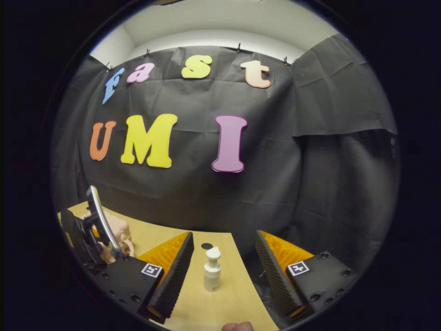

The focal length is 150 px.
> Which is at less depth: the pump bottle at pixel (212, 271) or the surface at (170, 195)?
Should be the pump bottle at pixel (212, 271).
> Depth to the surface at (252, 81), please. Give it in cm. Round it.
Around 76 centimetres.
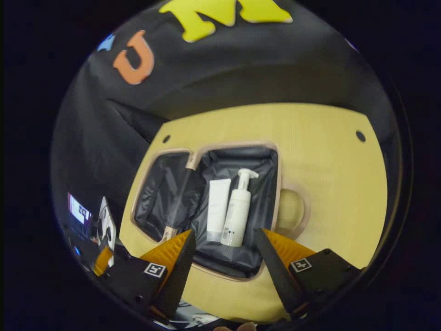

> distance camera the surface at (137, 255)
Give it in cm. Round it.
Close to 34 centimetres.
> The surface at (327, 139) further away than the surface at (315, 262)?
Yes.
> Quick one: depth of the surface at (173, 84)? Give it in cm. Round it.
Close to 53 centimetres.
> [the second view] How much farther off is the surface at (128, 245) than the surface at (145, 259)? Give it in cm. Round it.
That's about 30 centimetres.
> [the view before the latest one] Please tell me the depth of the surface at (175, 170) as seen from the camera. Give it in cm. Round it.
The camera is 74 centimetres from the surface at (175, 170).
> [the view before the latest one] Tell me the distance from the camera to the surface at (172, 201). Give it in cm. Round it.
That's 74 centimetres.
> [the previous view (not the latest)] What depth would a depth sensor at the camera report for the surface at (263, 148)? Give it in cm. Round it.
Estimated at 76 centimetres.
